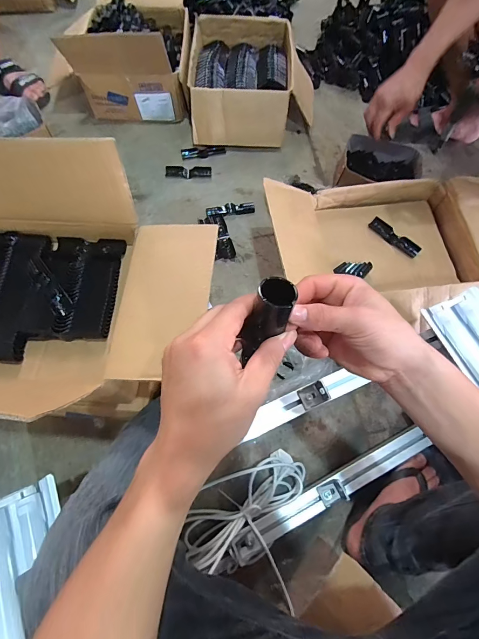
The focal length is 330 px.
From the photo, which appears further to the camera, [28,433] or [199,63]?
[199,63]

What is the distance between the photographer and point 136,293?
498 mm

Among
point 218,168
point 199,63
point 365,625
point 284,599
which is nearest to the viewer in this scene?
point 365,625

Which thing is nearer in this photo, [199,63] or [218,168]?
[218,168]

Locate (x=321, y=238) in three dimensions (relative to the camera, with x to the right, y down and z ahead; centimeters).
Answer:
(18.0, -17.7, 72.7)

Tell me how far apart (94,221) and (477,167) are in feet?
3.687

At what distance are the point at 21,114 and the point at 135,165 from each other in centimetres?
31.2

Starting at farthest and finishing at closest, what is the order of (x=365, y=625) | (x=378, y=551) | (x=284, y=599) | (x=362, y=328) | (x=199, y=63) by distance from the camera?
1. (x=199, y=63)
2. (x=284, y=599)
3. (x=378, y=551)
4. (x=365, y=625)
5. (x=362, y=328)

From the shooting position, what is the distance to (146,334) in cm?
48.0

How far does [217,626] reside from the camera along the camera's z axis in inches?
11.10

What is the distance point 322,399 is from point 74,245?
1.749 ft

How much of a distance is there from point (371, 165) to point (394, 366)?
2.920 feet

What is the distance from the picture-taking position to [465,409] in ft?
0.894

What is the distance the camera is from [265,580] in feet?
2.004

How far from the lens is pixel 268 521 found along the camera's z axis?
615 mm

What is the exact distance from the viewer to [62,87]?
1068mm

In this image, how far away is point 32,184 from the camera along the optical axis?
531 millimetres

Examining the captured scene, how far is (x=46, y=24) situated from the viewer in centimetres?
122.9

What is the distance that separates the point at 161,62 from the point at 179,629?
3.625ft

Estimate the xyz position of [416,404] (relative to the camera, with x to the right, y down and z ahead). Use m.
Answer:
(0.156, 0.075, 0.292)

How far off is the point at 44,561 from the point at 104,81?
108.7 centimetres

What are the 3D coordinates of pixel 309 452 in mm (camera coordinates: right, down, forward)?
(145, 274, 682)
